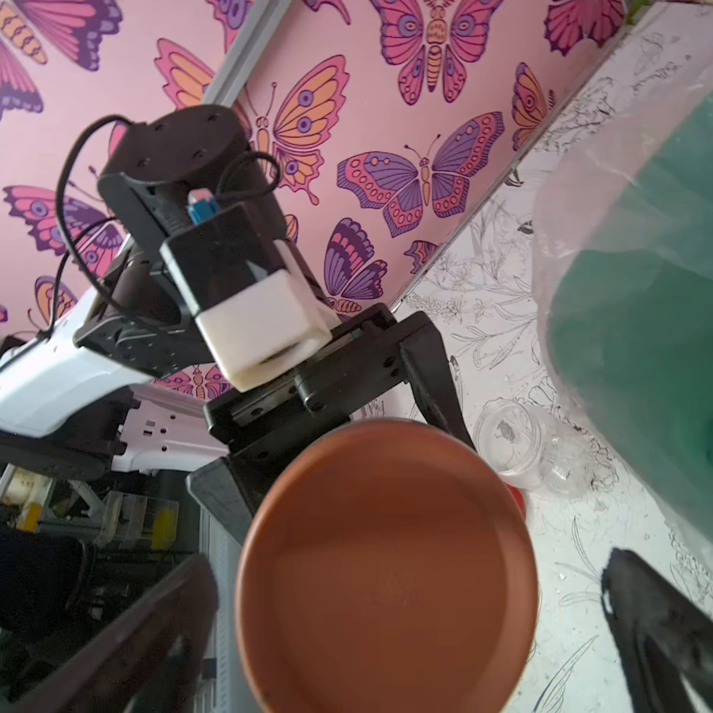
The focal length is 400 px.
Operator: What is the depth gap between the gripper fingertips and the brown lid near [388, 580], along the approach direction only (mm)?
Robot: 7 millimetres
